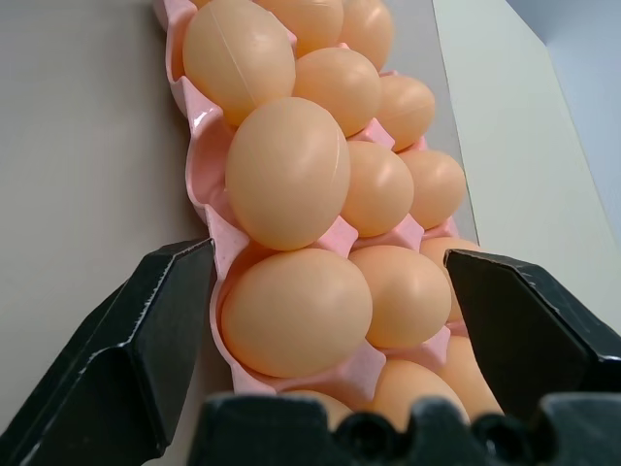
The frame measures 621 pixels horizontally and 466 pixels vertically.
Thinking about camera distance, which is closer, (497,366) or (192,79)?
(497,366)

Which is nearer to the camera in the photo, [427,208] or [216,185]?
[216,185]

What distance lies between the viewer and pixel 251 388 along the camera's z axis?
0.310ft

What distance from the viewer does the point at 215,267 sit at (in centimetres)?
10.6

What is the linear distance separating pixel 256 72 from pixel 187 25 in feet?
0.106

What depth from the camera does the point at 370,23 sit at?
0.591ft

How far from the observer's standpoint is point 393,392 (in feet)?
0.372

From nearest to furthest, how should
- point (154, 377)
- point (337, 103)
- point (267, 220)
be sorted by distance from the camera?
point (154, 377) → point (267, 220) → point (337, 103)

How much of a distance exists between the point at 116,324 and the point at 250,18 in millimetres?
99

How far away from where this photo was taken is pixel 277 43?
0.119 m

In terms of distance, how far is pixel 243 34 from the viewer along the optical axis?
0.377 ft

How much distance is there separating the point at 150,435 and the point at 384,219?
0.304 ft

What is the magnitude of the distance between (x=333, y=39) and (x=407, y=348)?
12.7 cm

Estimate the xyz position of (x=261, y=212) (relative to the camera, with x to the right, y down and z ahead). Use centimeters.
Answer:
(-1.1, -0.5, 9.5)

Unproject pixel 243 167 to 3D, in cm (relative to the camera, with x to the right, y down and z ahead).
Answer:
(-1.6, -1.7, 9.8)

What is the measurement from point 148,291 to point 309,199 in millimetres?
45

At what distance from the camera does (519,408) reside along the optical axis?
0.070 metres

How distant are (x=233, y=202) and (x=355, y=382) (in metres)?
0.061

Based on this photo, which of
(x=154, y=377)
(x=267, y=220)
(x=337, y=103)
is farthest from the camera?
(x=337, y=103)

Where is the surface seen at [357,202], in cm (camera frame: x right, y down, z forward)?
(1.7, -1.0, 12.5)

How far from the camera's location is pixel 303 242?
0.102m

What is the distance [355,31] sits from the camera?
7.03 inches

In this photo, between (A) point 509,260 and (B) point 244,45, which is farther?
(B) point 244,45
